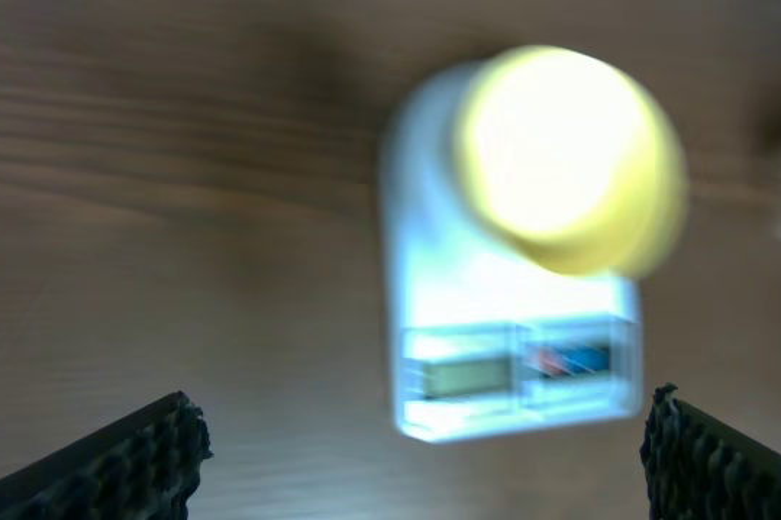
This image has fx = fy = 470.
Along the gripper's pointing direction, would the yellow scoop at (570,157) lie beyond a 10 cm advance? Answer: Yes
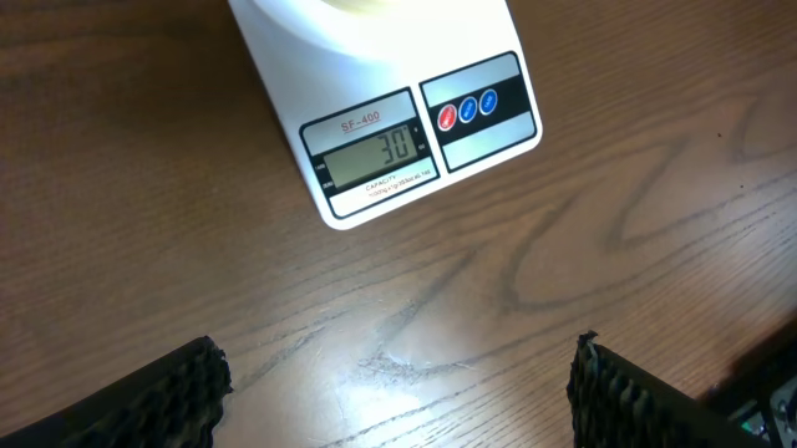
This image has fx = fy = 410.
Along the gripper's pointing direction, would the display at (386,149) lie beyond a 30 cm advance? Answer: No
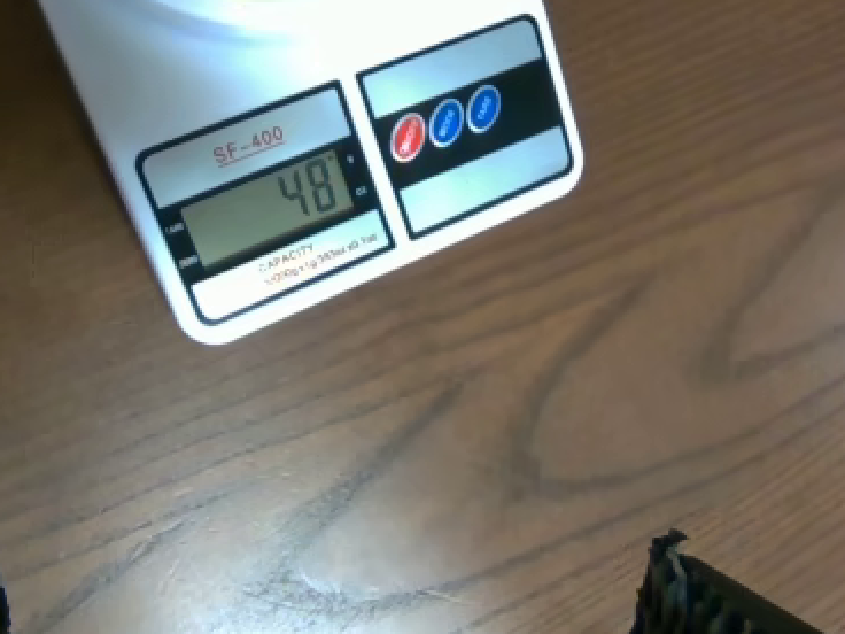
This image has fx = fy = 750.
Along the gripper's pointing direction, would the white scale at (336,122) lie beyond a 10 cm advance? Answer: Yes
